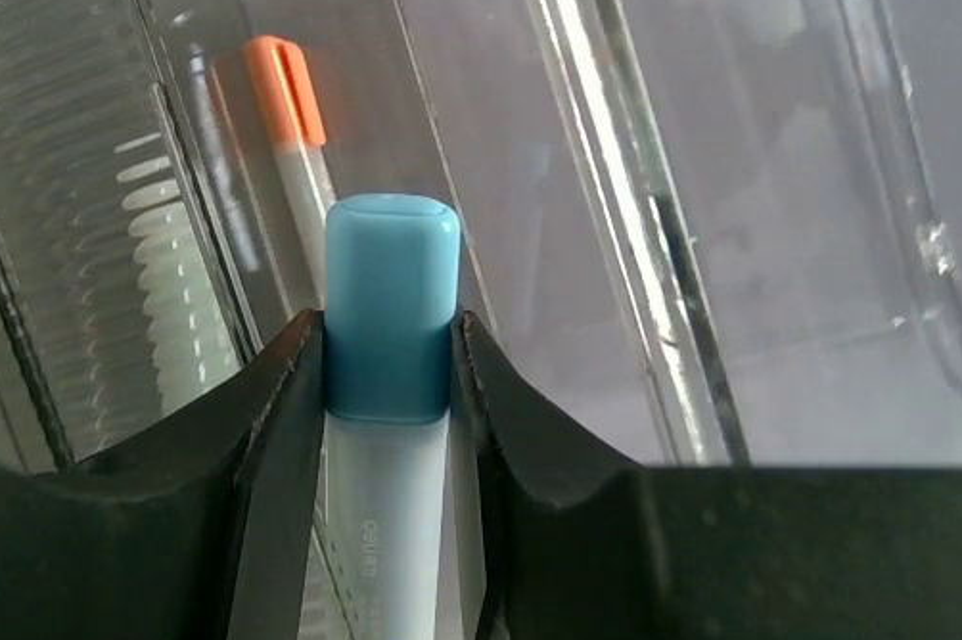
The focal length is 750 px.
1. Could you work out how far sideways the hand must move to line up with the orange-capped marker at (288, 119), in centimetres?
left: 4.5
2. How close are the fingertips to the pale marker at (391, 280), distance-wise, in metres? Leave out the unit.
0.022
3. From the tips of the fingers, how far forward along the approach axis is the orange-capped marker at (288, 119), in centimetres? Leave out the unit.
13.8
